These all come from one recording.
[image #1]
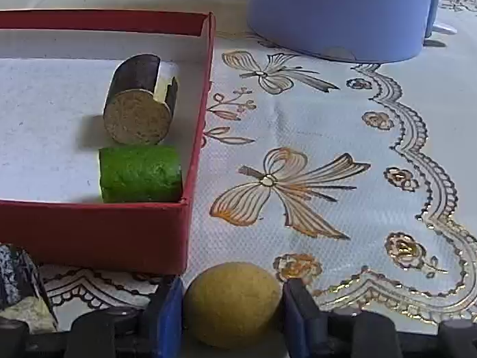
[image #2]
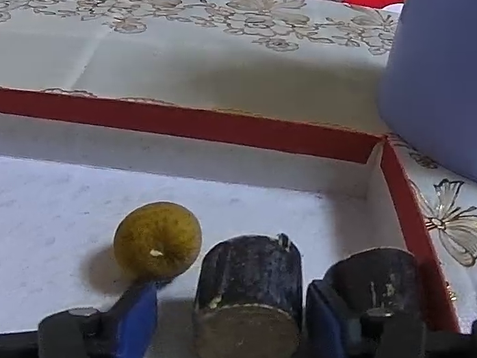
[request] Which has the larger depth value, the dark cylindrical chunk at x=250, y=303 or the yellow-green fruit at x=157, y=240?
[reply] yellow-green fruit
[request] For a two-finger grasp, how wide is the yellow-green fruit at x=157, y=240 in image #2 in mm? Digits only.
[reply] 31
